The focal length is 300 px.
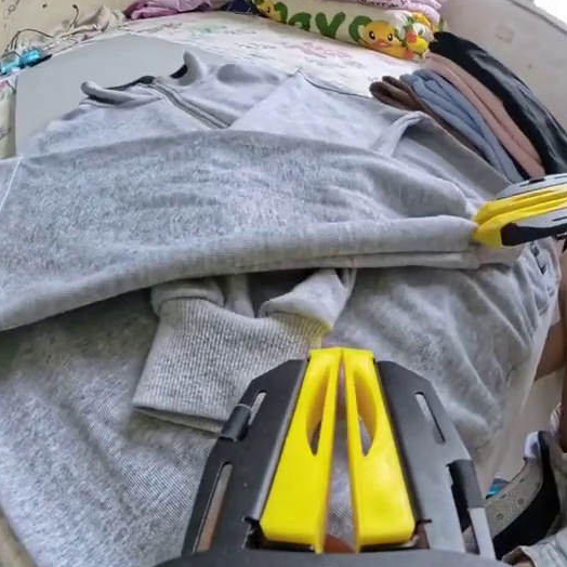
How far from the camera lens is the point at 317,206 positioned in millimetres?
256

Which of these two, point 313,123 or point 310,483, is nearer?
point 310,483

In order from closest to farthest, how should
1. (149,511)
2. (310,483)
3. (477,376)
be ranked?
1. (310,483)
2. (149,511)
3. (477,376)

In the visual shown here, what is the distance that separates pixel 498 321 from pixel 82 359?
0.330 m

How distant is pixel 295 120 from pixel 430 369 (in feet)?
1.197

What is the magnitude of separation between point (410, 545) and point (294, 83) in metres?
0.615

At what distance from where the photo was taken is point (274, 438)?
7.6 centimetres

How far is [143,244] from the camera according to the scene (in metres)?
0.231

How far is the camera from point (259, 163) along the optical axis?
0.289 metres

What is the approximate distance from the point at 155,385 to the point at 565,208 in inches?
13.23

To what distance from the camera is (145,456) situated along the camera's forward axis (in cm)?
14.9

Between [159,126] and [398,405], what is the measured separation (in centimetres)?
42.5

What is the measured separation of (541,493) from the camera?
298 mm

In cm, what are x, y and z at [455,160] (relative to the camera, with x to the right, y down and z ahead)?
(25.3, -20.3, 40.9)

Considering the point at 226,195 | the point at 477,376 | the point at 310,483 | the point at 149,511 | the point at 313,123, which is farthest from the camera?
the point at 313,123

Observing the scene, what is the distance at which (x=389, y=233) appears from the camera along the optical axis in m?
0.210

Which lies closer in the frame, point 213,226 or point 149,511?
point 149,511

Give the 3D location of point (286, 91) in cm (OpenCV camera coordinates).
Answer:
(-0.8, -32.3, 46.7)

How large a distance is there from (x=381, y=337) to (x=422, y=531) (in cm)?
16.1

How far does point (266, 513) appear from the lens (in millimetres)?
57

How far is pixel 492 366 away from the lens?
200 mm

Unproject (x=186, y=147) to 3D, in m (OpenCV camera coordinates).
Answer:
(-0.109, -0.149, 0.317)

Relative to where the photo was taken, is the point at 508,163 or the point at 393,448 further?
the point at 508,163
